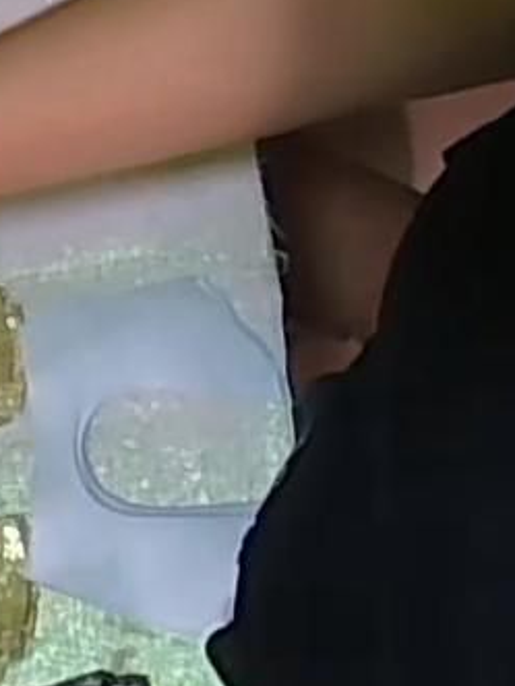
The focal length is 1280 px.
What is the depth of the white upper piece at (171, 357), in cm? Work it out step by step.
Opposite edges: (168, 280), (168, 635)
Real size: about 16.4 cm
Size in pixels = 635 - 280 = 355 px
Depth = focal length * real size / size in pixels = 1280 * 16.4 / 355 = 59.1 cm
